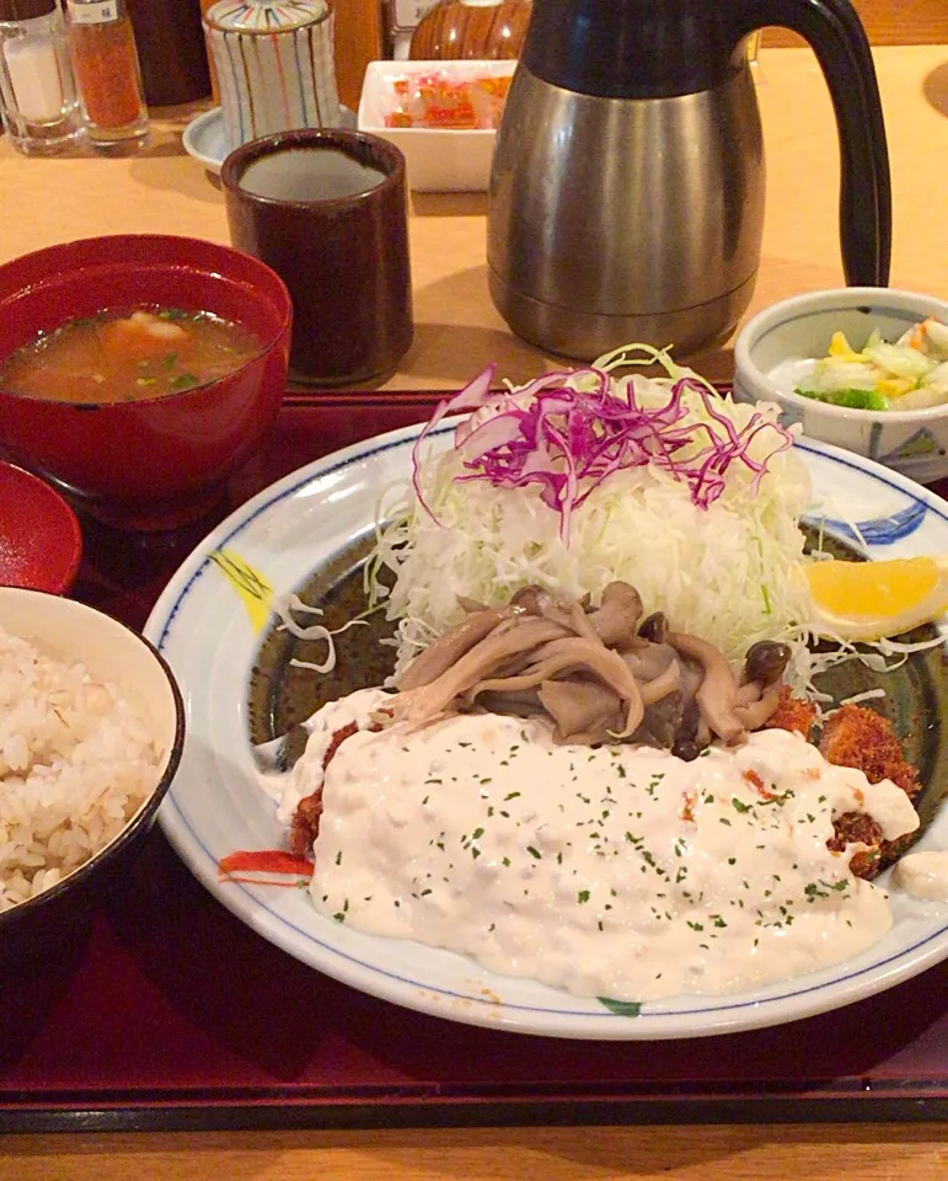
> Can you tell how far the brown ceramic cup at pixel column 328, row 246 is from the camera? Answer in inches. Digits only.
22.5
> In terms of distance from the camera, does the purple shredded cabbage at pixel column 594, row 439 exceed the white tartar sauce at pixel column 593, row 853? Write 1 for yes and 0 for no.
1
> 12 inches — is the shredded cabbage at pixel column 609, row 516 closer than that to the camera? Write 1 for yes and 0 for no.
0
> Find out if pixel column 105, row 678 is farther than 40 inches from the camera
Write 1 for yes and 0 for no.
0
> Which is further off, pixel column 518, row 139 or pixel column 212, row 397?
pixel column 518, row 139
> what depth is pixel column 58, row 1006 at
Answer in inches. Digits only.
16.1
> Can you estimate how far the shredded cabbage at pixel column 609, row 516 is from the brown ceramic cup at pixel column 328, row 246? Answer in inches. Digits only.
5.7
